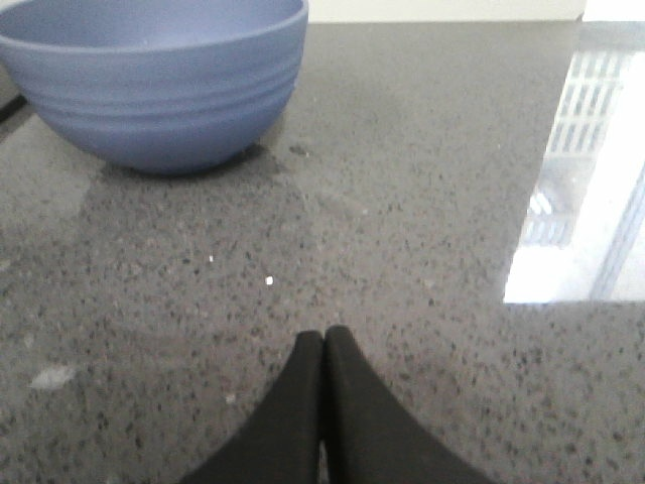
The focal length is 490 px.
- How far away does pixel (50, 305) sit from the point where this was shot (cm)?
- ~18.1 centimetres
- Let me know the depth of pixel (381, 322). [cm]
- ~17.4 centimetres
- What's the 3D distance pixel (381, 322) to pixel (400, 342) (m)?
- ~0.011 metres
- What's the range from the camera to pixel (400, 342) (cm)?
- ~16.7 centimetres
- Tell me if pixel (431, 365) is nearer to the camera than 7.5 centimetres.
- no
